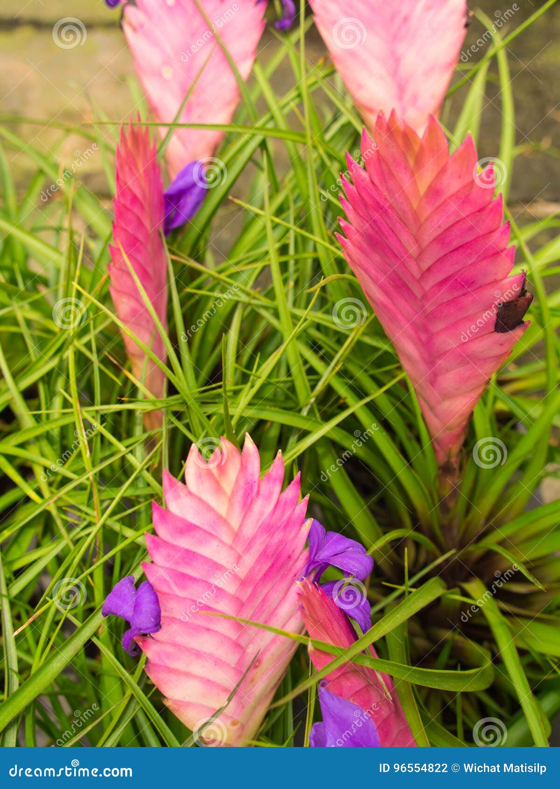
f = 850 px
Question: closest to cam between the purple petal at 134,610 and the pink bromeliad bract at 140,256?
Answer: The purple petal.

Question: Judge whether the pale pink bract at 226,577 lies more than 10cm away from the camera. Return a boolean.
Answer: True

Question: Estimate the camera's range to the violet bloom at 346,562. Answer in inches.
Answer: About 12.5in.

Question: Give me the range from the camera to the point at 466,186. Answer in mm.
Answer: About 274mm.

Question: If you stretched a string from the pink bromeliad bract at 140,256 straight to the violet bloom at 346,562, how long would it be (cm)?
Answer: About 16.6cm.

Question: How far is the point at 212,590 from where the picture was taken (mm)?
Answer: About 282mm.

